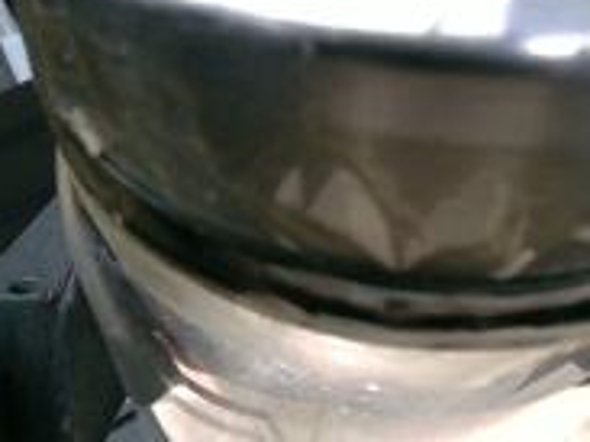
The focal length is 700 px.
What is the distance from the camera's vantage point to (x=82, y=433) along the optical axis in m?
0.081

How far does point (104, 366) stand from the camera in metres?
0.087

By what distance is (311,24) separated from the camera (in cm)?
4.0

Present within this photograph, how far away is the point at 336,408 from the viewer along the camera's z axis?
6.3 centimetres

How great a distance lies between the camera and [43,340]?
0.245ft

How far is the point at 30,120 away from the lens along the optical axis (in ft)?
0.788

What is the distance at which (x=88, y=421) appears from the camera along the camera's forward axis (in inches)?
3.26

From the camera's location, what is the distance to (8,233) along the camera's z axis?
265mm
